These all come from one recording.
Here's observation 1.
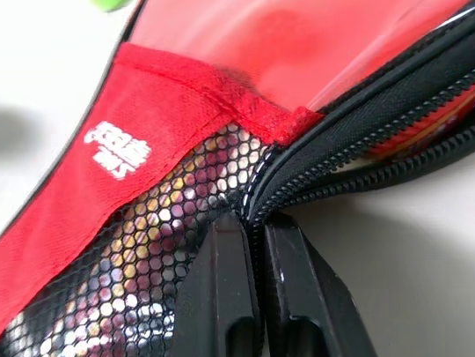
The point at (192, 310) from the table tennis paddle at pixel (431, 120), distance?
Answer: Approx. 0.064 metres.
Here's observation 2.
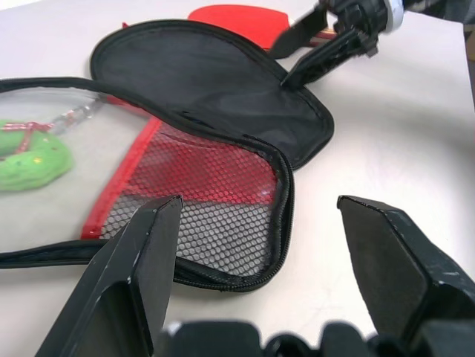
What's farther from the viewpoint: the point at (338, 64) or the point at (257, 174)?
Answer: The point at (338, 64).
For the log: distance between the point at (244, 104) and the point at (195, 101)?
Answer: Approx. 0.047 metres.
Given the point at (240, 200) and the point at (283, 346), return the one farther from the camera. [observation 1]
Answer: The point at (240, 200).
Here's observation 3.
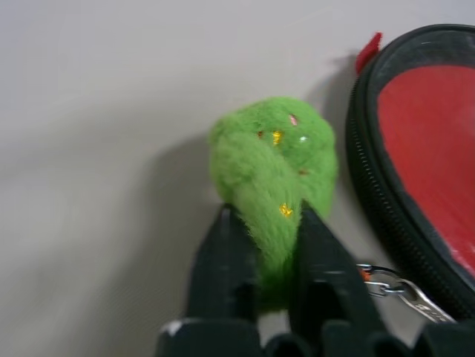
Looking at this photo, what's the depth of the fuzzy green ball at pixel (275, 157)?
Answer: Approx. 0.087 metres.
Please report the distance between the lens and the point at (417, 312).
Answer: Approx. 0.105 metres.
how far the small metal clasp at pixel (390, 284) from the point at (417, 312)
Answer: Approx. 0.013 metres.
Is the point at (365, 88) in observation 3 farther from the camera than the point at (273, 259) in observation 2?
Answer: Nope.
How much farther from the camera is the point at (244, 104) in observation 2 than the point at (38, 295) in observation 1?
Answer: 0.167 metres.
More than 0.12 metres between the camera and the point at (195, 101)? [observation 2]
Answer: Yep.
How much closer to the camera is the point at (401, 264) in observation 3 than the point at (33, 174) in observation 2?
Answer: 0.089 metres.
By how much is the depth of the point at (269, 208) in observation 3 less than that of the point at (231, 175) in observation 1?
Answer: 0.025 metres.
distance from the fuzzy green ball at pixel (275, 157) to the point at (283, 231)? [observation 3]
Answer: Approx. 0.026 metres.
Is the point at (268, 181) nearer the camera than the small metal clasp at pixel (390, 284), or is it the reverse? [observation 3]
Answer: The point at (268, 181).
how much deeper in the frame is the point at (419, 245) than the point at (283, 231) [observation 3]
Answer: Approx. 0.031 metres.
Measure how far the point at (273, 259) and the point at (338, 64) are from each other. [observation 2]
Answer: Approx. 0.202 metres.
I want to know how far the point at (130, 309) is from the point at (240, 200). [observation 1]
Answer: Approx. 0.046 metres.
